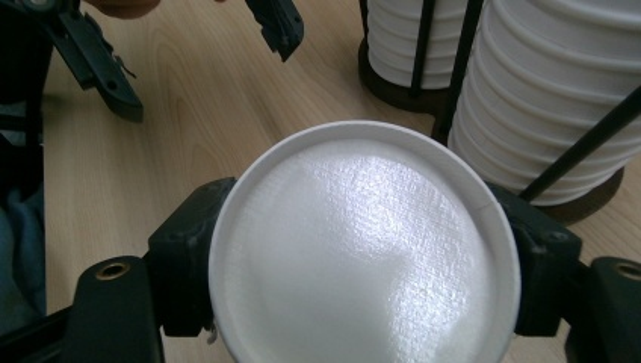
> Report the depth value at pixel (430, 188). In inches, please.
It's about 3.1 in away.
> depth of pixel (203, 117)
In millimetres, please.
The camera is 274 mm from pixel (203, 117).
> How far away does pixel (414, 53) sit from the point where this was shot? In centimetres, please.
Its depth is about 20.8 cm.
